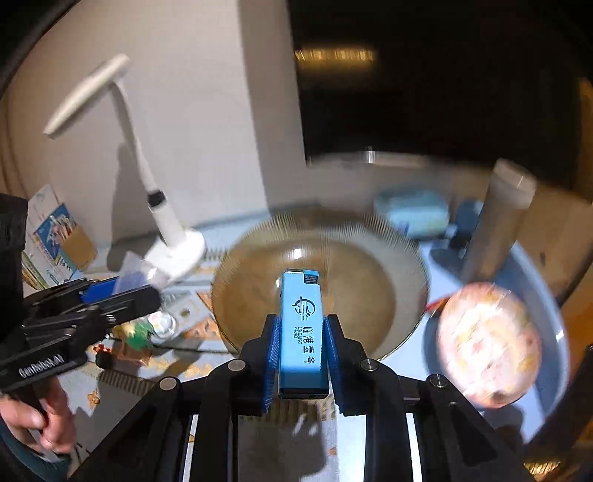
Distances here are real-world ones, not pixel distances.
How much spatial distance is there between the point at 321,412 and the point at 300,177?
39.0cm

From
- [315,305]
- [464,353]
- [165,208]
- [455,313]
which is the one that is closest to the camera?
[315,305]

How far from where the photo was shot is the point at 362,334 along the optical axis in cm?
27.7

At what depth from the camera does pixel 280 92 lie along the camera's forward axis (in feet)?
1.00

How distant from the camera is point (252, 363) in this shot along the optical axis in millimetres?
86

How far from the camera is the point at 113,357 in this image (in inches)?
10.73

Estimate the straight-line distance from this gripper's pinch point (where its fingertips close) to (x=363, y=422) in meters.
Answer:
0.17

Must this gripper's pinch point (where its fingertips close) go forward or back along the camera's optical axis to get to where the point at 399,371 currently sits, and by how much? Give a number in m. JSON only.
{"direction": "forward", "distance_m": 0.104}

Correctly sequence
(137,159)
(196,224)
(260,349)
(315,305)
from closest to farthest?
(260,349) → (315,305) → (137,159) → (196,224)

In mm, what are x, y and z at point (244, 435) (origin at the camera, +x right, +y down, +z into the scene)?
(-61, 194, 198)

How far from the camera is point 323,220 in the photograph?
364 mm

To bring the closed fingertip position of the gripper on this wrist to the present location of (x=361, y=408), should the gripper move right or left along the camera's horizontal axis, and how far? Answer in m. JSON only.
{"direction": "right", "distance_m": 0.022}

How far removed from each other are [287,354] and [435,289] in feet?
0.98

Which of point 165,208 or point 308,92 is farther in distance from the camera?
point 165,208

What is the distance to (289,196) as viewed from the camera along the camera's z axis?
449 mm

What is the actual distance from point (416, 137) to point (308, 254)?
249 millimetres

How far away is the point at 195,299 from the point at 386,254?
0.32 metres

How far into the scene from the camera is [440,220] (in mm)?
367

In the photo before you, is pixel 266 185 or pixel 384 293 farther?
pixel 266 185

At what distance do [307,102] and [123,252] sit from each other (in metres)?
0.58

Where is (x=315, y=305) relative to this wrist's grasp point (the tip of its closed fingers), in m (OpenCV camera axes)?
(0.009, -0.011, 0.005)

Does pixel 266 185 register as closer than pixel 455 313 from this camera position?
No

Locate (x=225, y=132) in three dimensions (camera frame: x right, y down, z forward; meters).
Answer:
(-0.134, -0.238, 0.353)

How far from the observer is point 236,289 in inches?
12.07

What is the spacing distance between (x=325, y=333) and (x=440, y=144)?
319 millimetres

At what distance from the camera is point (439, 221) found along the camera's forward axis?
0.37m

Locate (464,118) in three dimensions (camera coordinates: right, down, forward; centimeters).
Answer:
(24.5, -21.4, 21.9)
